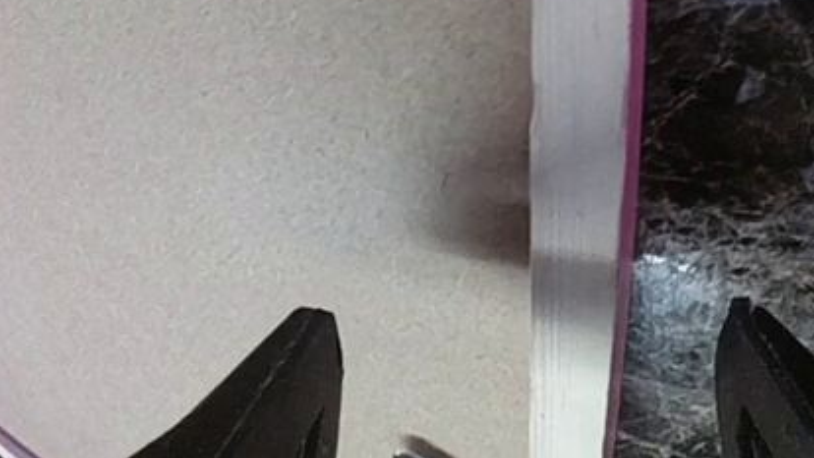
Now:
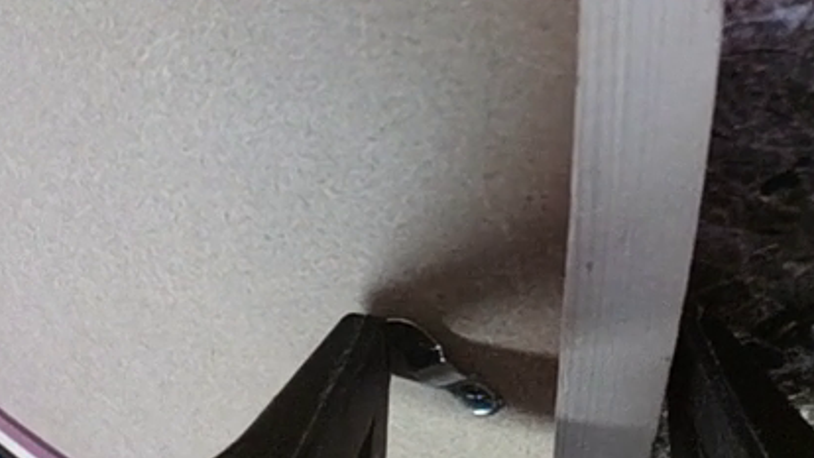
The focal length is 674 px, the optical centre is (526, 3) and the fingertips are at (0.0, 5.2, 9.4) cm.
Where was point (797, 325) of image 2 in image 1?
[705, 445]
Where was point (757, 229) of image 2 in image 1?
[672, 383]
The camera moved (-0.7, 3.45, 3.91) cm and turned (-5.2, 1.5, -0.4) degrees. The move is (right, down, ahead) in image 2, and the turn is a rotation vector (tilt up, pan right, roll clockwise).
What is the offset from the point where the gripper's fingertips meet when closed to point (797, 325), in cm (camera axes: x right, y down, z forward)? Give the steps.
Same point in image 1: (705, 445)
Lens distortion: large, but it has little effect on this depth
Without the rotation = (705, 445) rotated by (5.2, -1.5, 0.4) degrees = (675, 361)
Shift in x = 675 - 797 = -122 px
Pixels from centre = 675 - 526 = 149 px
Depth = (focal length × move right - pixels from centre × move ahead) / shift = (674 × (-0.7) - 149 × 3.91) / (-122) = (-471.8 - 582.59) / (-122) = -1054.39 / (-122) = 8.6 cm
Right of the camera ≈ 4.0 cm
Down from the camera ≈ 4.8 cm
Offset = (right, down, depth) - fingertips = (4.0, 4.8, 8.6) - (0.0, 5.2, 9.4) = (4.0, -0.4, -0.8) cm
Is that point where the fingertips would close? maybe
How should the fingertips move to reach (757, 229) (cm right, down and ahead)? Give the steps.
Same point in image 1: (672, 383)
Lens distortion: large, but it has little effect on this depth
Without the rotation = (672, 383) rotated by (5.2, -1.5, 0.4) degrees = (645, 305)
Shift in x = 645 - 757 = -112 px
Pixels from centre = 645 - 526 = 119 px
Depth = (focal length × move right - pixels from centre × move ahead) / shift = (674 × (-0.7) - 119 × 3.91) / (-112) = (-471.8 - 465.29) / (-112) = -937.09 / (-112) = 8.4 cm
Right of the camera ≈ 3.1 cm
Down from the camera ≈ 3.0 cm
Offset = (right, down, depth) - fingertips = (3.1, 3.0, 8.4) - (0.0, 5.2, 9.4) = (3.1, -2.2, -1.0) cm
Is that point where the fingertips would close? no
